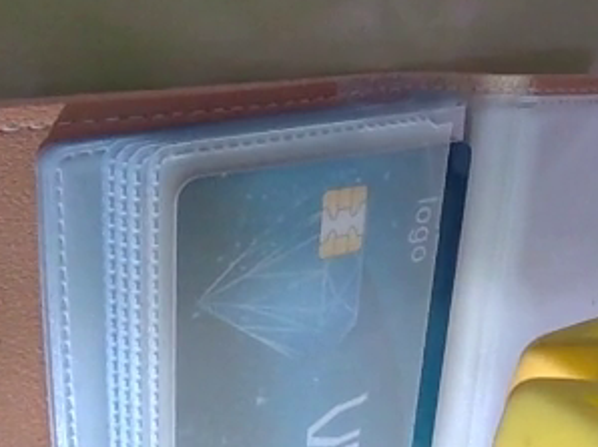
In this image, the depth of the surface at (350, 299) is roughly 5 in.
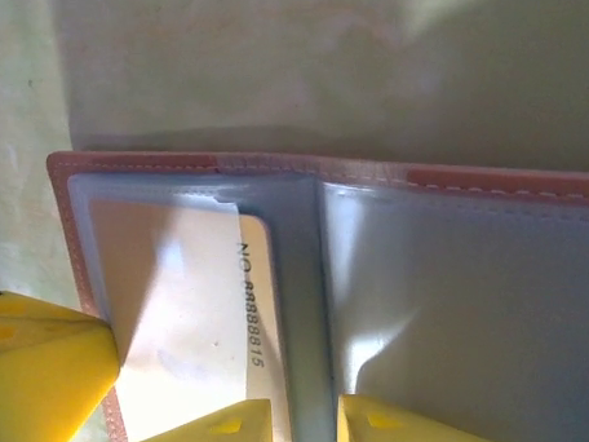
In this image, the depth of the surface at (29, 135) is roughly 6 in.
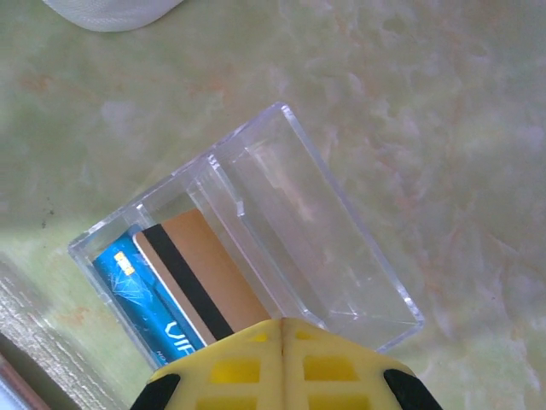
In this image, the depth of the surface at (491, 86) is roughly 8 in.
